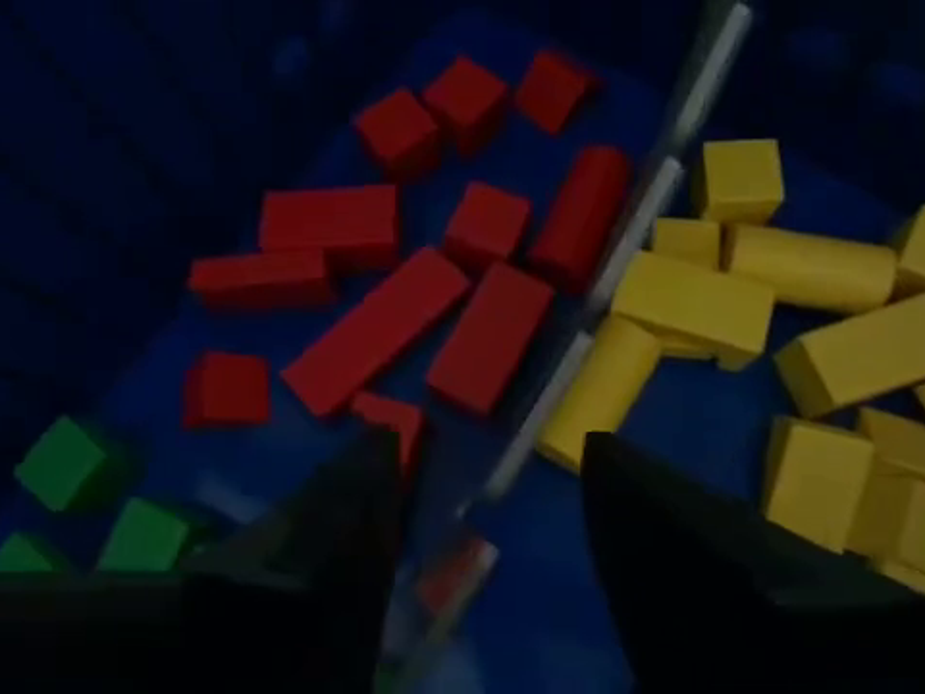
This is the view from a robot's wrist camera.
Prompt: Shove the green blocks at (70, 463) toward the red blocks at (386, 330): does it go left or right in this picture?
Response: right

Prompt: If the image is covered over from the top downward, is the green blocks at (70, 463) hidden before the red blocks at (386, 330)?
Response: no

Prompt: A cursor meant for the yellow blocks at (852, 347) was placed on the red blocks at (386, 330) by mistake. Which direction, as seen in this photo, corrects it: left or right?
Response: right

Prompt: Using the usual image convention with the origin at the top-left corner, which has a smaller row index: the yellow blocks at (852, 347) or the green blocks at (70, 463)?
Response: the yellow blocks

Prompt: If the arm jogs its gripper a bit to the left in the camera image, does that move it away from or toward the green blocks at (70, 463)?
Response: toward

